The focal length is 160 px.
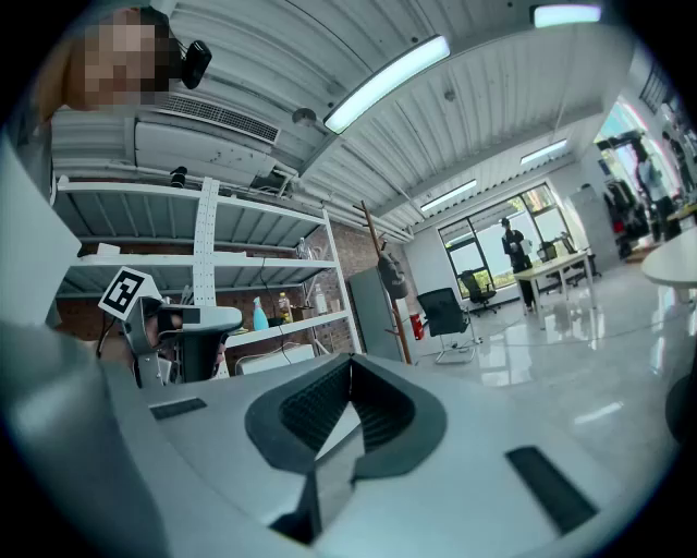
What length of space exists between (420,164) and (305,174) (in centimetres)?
186.6

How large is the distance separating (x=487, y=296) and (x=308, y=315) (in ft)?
12.917

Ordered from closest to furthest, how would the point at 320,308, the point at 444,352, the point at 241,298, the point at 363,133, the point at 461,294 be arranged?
1. the point at 320,308
2. the point at 241,298
3. the point at 363,133
4. the point at 444,352
5. the point at 461,294

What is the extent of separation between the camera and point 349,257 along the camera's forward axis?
2.726m

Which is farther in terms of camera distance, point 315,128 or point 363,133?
point 363,133

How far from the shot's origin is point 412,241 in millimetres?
4772

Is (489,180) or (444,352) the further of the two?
(489,180)

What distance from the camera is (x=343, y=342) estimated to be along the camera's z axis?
201.7 cm

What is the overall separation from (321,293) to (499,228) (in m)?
4.792

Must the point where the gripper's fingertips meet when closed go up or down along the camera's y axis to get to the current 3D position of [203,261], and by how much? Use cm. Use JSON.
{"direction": "up", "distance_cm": 12.7}

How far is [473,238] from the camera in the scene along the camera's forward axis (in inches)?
151.20

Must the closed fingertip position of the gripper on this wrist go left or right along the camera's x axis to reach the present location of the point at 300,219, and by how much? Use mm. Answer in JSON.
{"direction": "left", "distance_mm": 413}

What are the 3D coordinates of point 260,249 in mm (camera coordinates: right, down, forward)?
(-947, -286, 1600)

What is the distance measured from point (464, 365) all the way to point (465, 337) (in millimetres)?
994

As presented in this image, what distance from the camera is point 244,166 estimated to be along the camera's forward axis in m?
1.280

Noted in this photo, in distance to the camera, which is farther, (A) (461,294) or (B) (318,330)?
(A) (461,294)

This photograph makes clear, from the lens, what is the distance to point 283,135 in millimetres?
1402

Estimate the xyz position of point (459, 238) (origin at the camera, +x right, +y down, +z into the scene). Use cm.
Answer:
(307.9, -107.9, 411.7)

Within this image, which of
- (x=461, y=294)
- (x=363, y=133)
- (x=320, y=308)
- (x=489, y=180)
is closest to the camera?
(x=320, y=308)

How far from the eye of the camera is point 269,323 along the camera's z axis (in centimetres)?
94.5

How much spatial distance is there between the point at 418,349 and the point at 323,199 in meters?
2.950

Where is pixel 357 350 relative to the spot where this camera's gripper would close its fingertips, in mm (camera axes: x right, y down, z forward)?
(65, 545, 1148)

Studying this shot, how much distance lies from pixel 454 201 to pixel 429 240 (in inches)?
50.45

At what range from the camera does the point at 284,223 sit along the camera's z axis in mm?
1349

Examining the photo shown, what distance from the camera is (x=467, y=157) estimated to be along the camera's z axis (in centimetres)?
214.1

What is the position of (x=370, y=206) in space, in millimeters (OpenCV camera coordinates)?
(427, -1466, 3294)

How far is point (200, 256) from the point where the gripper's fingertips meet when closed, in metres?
0.910
